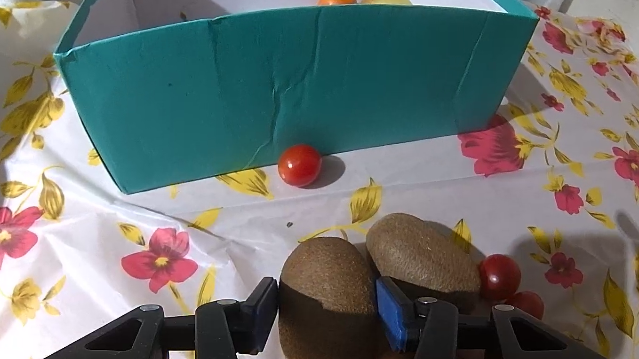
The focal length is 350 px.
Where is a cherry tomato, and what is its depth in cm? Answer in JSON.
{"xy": [299, 165], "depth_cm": 20.4}
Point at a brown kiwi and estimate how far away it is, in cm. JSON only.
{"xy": [330, 329], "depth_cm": 12.1}
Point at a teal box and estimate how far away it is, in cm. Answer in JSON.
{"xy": [202, 59], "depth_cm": 14.4}
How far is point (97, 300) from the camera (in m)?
0.162
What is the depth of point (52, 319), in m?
0.151
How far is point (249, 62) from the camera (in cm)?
15.4
